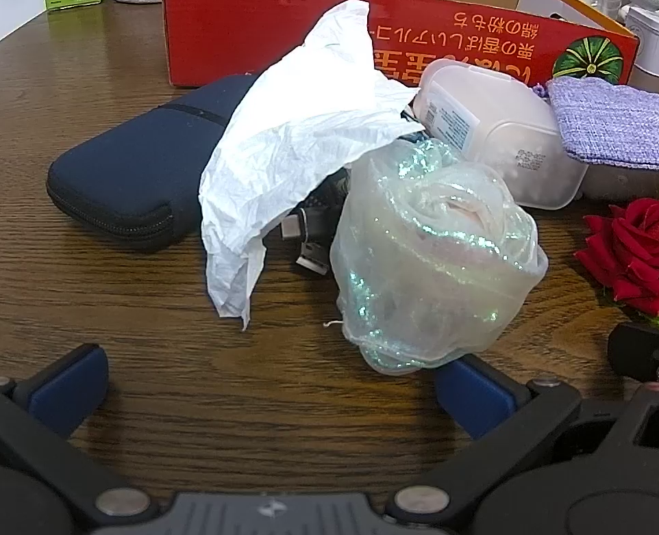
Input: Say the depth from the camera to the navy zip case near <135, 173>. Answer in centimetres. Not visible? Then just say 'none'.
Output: 18cm
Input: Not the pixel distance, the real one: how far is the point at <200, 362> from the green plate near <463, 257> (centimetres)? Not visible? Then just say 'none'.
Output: none
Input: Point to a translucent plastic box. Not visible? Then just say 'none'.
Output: <492, 139>
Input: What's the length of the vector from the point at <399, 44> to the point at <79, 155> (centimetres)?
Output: 20cm
